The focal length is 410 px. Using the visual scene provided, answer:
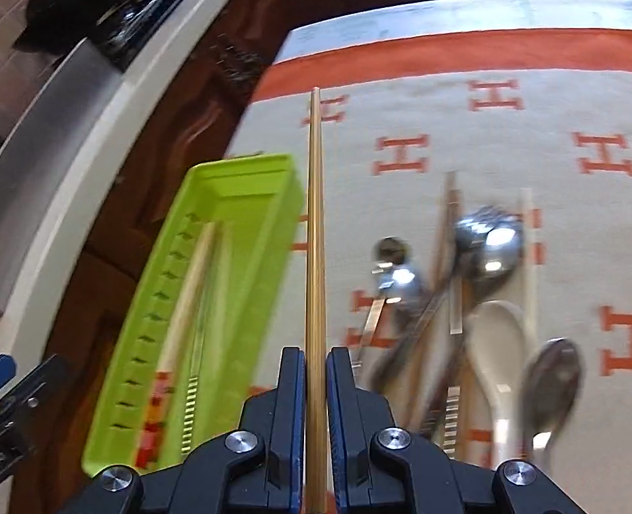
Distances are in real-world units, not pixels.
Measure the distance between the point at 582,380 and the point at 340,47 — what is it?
44.8 centimetres

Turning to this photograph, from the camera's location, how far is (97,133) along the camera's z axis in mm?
428

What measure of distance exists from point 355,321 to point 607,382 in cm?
17.7

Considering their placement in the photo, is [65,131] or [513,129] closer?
[513,129]

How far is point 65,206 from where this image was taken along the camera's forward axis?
14.70 inches

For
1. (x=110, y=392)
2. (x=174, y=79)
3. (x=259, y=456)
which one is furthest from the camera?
(x=174, y=79)

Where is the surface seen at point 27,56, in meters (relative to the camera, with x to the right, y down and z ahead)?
(-0.720, -0.506, 0.731)

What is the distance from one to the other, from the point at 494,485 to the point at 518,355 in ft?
0.555

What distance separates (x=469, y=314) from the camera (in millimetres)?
247

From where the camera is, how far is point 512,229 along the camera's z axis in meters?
0.256

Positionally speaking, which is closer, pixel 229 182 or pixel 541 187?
pixel 541 187

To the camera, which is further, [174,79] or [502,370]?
[174,79]

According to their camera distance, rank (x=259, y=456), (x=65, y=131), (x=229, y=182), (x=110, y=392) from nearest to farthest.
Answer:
(x=259, y=456) < (x=110, y=392) < (x=229, y=182) < (x=65, y=131)

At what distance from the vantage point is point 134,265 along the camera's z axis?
0.479m

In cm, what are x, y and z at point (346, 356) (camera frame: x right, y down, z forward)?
(0.9, 2.9, 11.4)

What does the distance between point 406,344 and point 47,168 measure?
42.9cm

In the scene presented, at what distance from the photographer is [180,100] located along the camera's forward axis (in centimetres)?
53.7

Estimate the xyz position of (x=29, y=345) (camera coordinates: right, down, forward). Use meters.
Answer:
(-0.285, 0.087, 0.323)

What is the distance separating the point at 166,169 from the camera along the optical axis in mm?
528

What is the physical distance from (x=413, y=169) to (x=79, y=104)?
41.2 cm

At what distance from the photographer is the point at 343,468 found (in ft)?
0.244

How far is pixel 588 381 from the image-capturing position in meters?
0.196

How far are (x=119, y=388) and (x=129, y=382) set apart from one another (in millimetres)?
12
